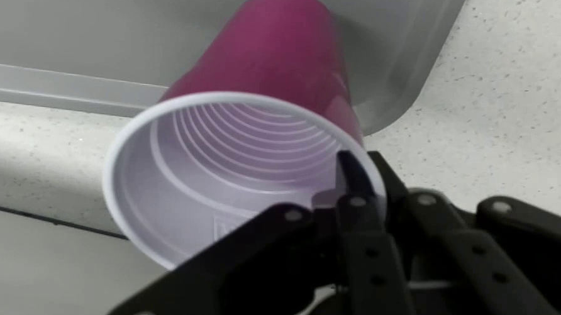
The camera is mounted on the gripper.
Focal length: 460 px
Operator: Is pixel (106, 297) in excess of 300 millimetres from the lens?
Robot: yes
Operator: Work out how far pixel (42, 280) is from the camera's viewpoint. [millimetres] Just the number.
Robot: 387
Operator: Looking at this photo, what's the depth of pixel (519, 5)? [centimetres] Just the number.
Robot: 29.6
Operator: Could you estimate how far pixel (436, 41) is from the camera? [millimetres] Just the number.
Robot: 291
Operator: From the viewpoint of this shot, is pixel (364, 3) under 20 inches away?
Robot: yes
